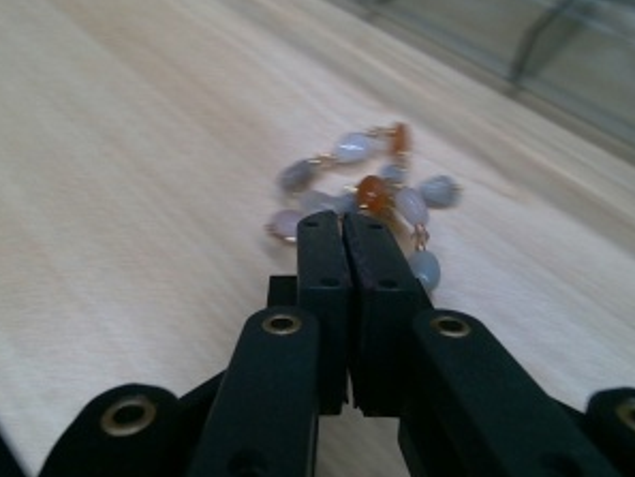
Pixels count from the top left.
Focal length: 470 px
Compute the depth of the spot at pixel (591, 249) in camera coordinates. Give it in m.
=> 0.121 metres
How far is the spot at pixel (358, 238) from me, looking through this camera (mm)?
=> 91 millimetres
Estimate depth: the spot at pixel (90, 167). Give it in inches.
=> 5.5 inches
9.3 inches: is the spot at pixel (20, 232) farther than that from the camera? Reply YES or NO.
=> NO
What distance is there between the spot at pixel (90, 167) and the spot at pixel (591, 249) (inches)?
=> 5.7 inches
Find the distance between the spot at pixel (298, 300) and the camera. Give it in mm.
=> 75 millimetres
